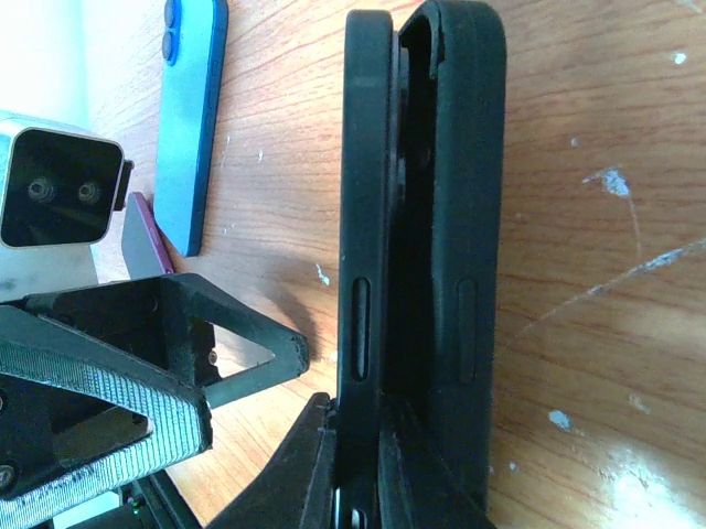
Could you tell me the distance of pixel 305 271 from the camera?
0.588ft

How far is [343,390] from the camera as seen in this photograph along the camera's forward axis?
2.88 inches

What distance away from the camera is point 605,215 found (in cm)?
9.1

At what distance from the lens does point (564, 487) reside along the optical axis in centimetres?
10.3

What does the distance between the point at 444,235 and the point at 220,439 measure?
24.2cm

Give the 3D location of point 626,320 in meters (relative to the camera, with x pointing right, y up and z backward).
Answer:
(0.057, -0.012, -0.090)

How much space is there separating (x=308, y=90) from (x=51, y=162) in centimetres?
9.7

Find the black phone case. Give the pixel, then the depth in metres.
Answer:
(474, 220), 0.074 metres

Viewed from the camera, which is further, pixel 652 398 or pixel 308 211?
pixel 308 211

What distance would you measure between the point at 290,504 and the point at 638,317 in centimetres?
7.7

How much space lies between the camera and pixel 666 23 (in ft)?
0.263

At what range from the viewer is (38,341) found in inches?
4.68

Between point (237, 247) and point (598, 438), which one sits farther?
point (237, 247)

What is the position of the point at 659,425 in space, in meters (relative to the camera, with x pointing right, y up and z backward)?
(0.062, -0.033, -0.086)

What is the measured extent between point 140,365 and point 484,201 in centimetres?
10.1

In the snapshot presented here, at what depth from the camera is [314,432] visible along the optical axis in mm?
72

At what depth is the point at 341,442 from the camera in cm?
7.4

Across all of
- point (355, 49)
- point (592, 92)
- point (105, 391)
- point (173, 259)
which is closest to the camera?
point (355, 49)
